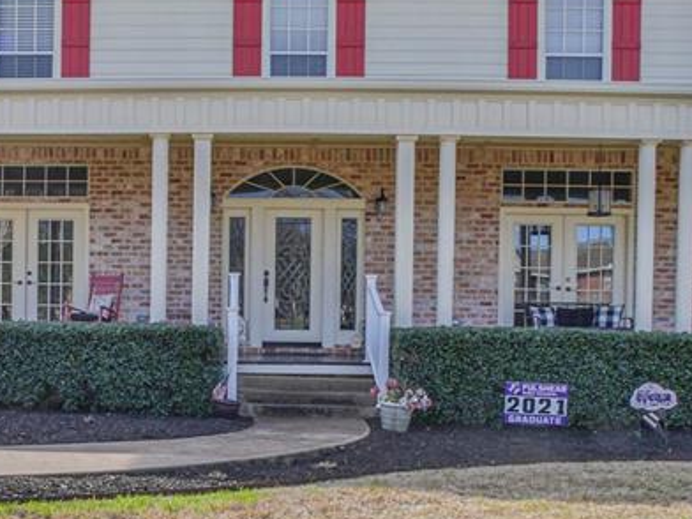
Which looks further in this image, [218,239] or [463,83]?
[218,239]

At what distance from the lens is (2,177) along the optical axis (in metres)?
12.1

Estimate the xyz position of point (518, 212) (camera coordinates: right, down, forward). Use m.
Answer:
(2.51, -0.70, 12.49)

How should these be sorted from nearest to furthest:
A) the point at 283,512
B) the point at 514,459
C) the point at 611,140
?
the point at 283,512 < the point at 514,459 < the point at 611,140

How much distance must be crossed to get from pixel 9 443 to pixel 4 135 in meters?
4.39

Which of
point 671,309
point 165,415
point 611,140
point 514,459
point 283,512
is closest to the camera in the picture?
point 283,512

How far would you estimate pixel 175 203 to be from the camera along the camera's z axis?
472 inches

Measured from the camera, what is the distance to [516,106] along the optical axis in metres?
10.2

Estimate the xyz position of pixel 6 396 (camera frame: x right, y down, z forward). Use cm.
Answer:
(-370, 148, 881)

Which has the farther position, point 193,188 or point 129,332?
point 193,188

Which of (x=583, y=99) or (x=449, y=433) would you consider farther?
(x=583, y=99)

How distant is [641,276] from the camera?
10458 millimetres

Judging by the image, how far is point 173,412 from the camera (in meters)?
8.92

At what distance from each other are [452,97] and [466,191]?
2.42 metres

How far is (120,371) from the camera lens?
8.86 meters

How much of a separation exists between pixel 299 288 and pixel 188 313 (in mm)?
1672

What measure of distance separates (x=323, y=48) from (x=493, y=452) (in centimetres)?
696

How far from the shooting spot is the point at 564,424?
29.6ft

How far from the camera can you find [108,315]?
439 inches

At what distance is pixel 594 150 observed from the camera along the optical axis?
40.9ft

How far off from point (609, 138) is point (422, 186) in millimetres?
2865

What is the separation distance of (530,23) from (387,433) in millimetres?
6906

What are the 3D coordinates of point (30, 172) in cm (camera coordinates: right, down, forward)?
(-472, -131, 1207)
